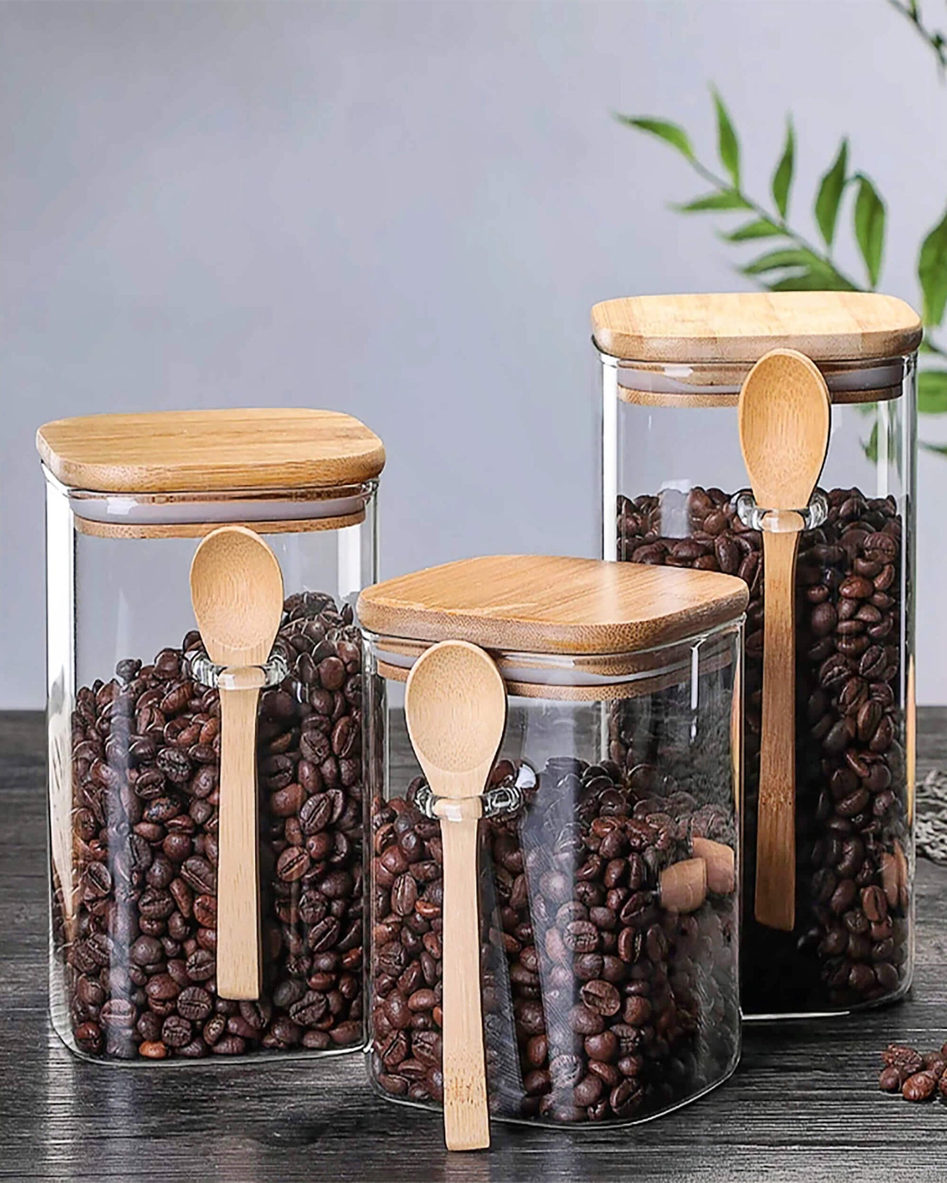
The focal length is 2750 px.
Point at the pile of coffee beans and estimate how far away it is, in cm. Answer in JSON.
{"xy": [827, 739], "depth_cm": 78.7}
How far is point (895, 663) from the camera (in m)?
0.80
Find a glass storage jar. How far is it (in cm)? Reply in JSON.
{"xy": [823, 611], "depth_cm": 78.3}
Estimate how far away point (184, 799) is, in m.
0.76
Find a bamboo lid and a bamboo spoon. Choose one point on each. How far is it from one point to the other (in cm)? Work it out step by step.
Bamboo lid: at (553, 604), depth ≈ 71.3 cm
Bamboo spoon: at (785, 491), depth ≈ 77.3 cm
Difference in the image plane ≈ 7.4 cm
Depth difference = 77.3 - 71.3 = 6.0 cm
Total distance = √(difference in the image plane² + depth difference²) = √(7.4² + 6.0²) = 9.5 cm
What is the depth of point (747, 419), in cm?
76.8
